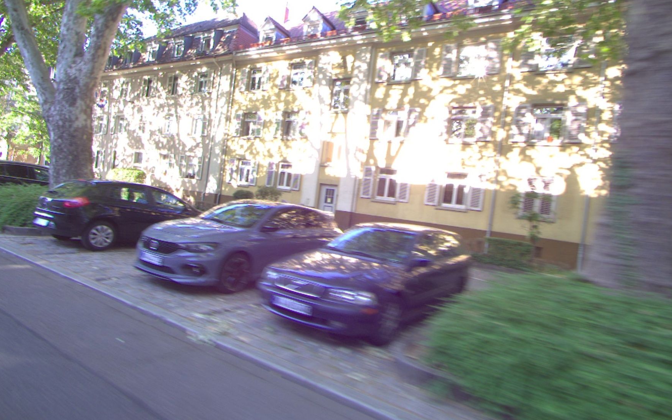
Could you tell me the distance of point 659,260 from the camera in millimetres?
3820

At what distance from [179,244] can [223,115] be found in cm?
2153

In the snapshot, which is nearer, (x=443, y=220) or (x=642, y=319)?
(x=642, y=319)

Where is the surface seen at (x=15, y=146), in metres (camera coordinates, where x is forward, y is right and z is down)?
(44.57, -36.74, -7.04)

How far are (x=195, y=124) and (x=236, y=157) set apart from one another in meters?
5.15

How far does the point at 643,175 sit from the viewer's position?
155 inches

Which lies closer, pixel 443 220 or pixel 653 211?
pixel 653 211

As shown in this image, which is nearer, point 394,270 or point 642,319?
point 642,319

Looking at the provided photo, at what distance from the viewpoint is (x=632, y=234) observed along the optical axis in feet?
12.9

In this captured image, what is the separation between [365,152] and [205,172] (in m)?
12.3

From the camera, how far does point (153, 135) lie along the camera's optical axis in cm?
2972

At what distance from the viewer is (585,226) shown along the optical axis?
14.0 m

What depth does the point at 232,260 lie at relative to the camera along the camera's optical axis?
5.80m

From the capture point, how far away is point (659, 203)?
3842mm

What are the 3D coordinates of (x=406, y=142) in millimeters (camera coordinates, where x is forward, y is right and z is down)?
(18394, 3488, -3177)

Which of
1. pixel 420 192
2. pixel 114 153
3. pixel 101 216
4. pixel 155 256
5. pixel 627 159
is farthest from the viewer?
pixel 114 153

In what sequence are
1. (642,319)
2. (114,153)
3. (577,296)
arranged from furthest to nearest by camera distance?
(114,153), (577,296), (642,319)

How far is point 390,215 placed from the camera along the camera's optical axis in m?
18.6

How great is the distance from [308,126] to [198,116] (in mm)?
9907

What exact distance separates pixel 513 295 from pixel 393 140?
15722mm

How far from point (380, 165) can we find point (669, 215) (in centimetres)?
1550

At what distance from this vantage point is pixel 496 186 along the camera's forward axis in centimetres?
1598

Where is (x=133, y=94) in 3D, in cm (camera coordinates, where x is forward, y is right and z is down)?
(3153, -1652, -913)
